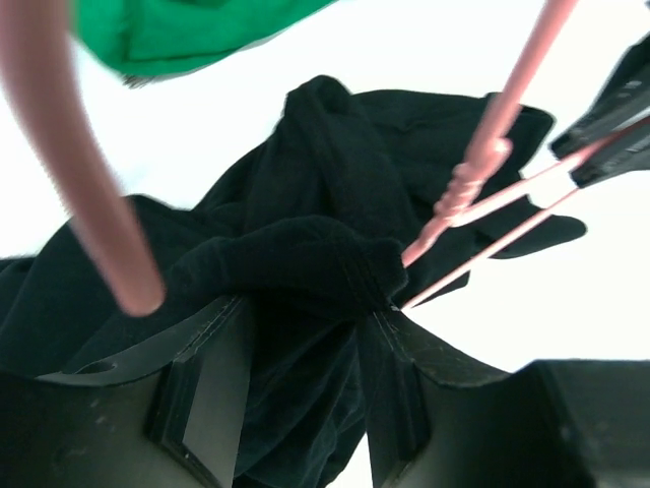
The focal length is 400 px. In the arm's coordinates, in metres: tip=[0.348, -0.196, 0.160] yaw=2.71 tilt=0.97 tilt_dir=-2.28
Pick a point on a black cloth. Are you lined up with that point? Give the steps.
Black cloth: at (306, 226)
Spot straight below the gripper: (306, 295)
Error right in the picture ≈ -0.004 m
Error up in the picture ≈ 0.025 m
Picture right, in the arm's axes = (cos(yaw), sin(yaw)) = (cos(2.71), sin(2.71)) = (-0.908, 0.418)
Picture up, in the arm's axes = (-sin(yaw), cos(yaw)) = (-0.418, -0.908)
Move = error right × picture right + error up × picture up = -0.004 × (-0.908, 0.418) + 0.025 × (-0.418, -0.908) = (-0.007, -0.024) m
Target = tip + move = (0.348, -0.196) + (-0.007, -0.024) = (0.341, -0.220) m
Length of the move = √((-0.007)² + (-0.024)²) = 0.025 m
Lined up (within 0.02 m)? 0.025 ≥ 0.02, so no
